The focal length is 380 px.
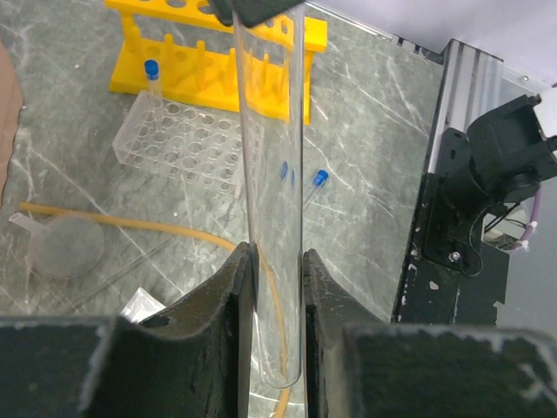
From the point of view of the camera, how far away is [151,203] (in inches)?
15.56

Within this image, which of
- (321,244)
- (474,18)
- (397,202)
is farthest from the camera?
(474,18)

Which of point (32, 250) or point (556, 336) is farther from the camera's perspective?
point (556, 336)

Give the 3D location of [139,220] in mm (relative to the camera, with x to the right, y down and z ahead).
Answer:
(-138, 12, 383)

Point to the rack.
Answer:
[191, 73]

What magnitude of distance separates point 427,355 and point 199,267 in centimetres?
36.0

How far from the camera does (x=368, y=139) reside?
481 mm

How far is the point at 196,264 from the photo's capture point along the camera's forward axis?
37.8 cm

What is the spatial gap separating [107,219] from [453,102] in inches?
19.07

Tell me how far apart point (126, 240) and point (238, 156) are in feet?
0.492

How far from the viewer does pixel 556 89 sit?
0.324 metres

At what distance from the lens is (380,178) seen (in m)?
0.460

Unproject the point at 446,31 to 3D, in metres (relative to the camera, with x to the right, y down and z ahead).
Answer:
(0.271, -0.287, 0.592)

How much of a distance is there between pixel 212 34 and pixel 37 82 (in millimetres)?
215

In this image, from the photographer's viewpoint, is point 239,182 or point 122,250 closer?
point 122,250

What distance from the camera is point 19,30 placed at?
0.451 metres

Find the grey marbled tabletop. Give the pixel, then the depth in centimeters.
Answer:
[365,131], 48.7 centimeters

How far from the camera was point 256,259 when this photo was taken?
13.3 centimetres

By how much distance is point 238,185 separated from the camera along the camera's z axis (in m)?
0.418
